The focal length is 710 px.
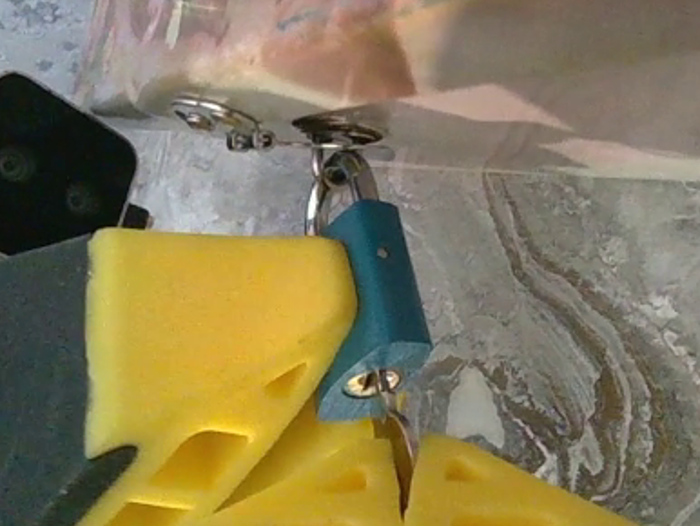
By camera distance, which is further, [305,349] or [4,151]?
[4,151]

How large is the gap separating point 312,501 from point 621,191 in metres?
0.086

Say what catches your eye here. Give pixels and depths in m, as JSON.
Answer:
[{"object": "padlock", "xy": [370, 309], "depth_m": 0.094}]

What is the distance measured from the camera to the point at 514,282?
156mm

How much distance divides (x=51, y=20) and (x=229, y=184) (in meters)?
0.443

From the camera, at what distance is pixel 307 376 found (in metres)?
0.096

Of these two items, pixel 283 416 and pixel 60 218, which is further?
pixel 60 218

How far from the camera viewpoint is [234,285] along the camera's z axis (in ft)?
0.308

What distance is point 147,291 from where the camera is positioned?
9.3 cm

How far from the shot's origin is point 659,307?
0.121 metres

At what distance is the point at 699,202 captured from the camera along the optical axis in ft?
0.379

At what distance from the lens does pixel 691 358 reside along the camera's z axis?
115mm

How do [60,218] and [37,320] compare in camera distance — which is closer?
[37,320]

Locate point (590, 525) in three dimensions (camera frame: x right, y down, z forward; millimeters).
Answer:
(24, 26, 70)

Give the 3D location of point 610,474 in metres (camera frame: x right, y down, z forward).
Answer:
(0.047, 0.038, 0.127)

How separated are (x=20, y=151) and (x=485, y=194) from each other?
0.347 ft

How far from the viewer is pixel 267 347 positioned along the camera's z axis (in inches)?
3.58
